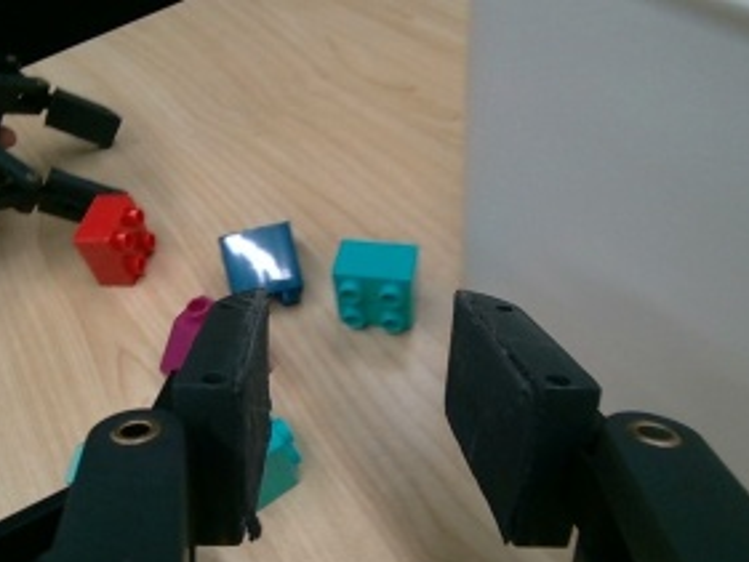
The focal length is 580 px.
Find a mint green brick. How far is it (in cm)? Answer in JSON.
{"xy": [374, 265], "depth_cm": 22.5}
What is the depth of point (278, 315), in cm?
25.7
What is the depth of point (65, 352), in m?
0.263
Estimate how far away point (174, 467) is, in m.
0.064
